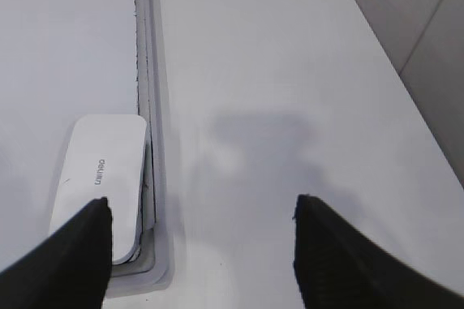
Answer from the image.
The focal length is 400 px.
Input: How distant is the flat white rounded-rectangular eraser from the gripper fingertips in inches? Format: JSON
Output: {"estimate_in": 8.4}
